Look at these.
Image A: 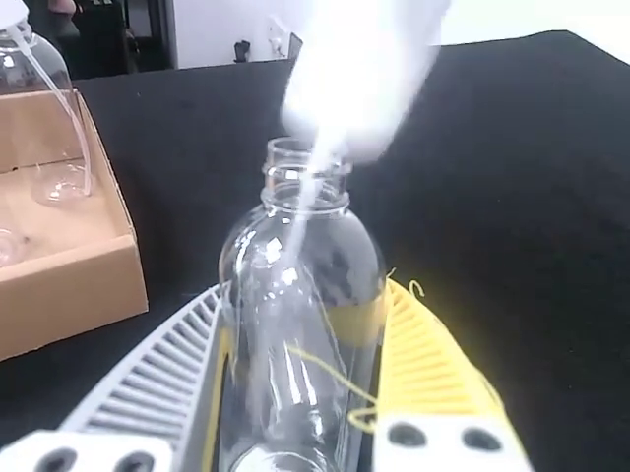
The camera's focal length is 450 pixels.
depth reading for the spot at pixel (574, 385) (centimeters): 24.5
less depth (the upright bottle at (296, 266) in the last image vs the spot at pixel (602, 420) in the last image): upright bottle at (296, 266) in the last image
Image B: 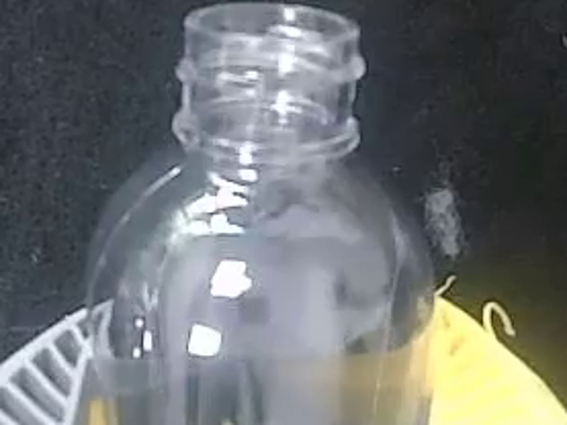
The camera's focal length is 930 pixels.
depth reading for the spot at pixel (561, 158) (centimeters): 17.5
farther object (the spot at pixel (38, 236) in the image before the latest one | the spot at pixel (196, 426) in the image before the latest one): spot at pixel (38, 236) in the image before the latest one
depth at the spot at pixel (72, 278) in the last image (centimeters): 17.5
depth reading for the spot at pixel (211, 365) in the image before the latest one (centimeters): 9.9
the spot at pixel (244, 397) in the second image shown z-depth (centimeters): 11.0
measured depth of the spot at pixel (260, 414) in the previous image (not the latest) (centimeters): 10.9
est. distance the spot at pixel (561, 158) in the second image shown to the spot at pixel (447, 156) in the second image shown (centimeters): 2.1
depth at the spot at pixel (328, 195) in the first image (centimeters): 10.2
